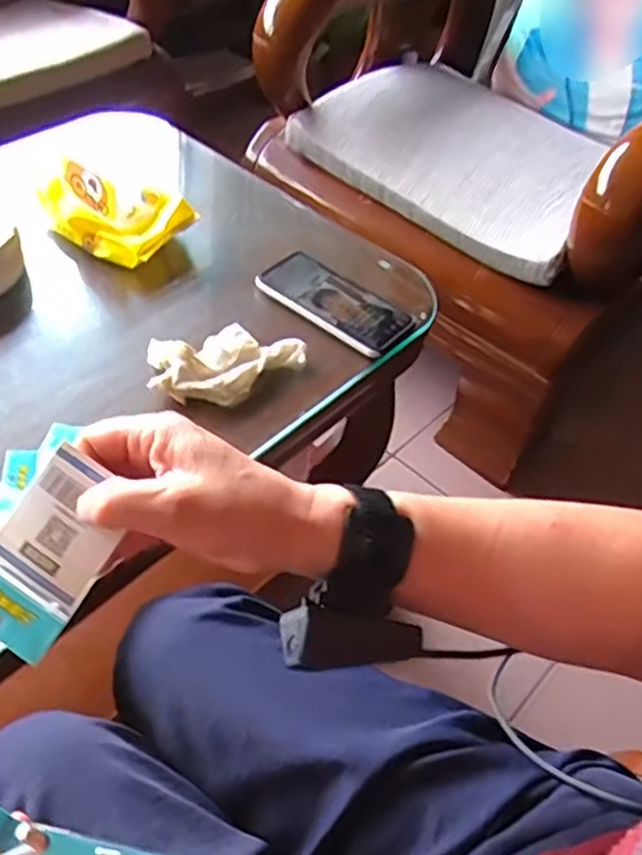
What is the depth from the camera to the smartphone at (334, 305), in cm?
74.7
